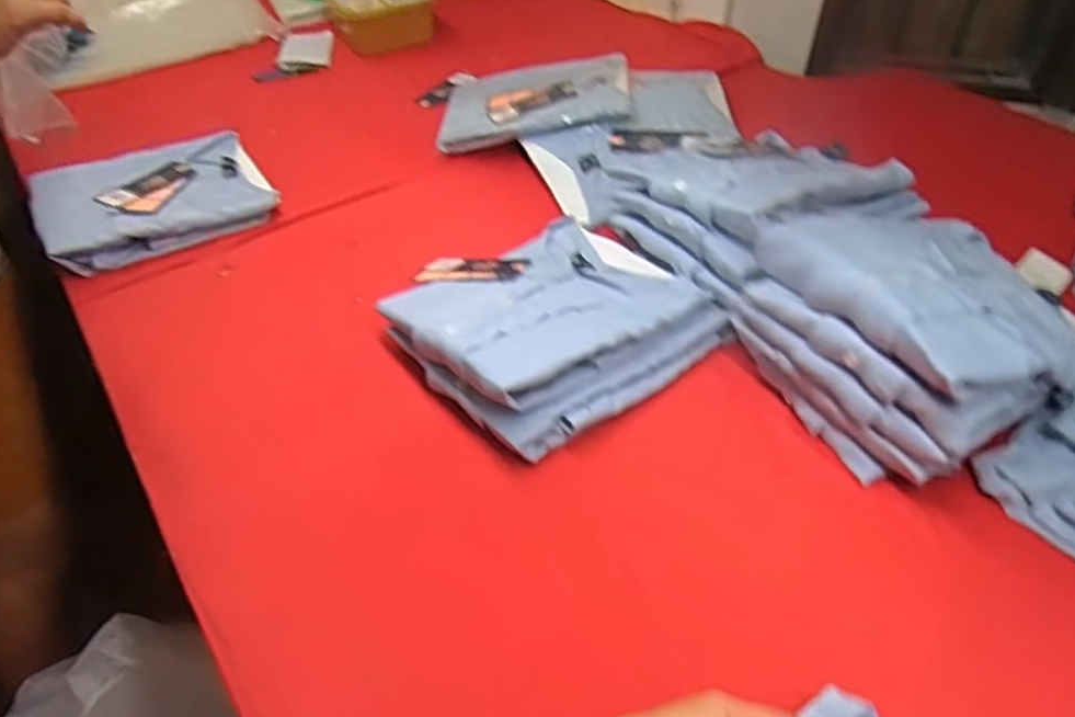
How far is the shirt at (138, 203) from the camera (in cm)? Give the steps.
Endpoints: (36, 231), (263, 174)
True span ≈ 29.4 cm
Apparent span = √((263 - 36)² + (231 - 174)²) = 234 px
Focal length ≈ 740 px
Distance from the camera = focal length × true span / apparent span = 740 × 29.4 / 234 = 93.0 cm
